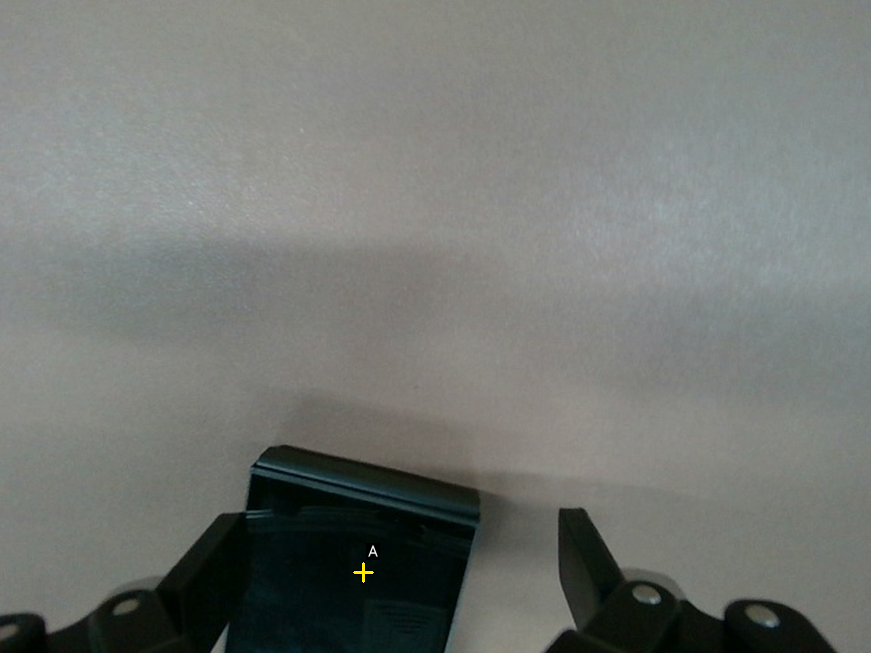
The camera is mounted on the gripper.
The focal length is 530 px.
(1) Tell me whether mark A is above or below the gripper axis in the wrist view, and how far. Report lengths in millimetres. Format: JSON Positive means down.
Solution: {"down_mm": 10}
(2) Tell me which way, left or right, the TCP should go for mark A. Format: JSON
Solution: {"answer": "left"}
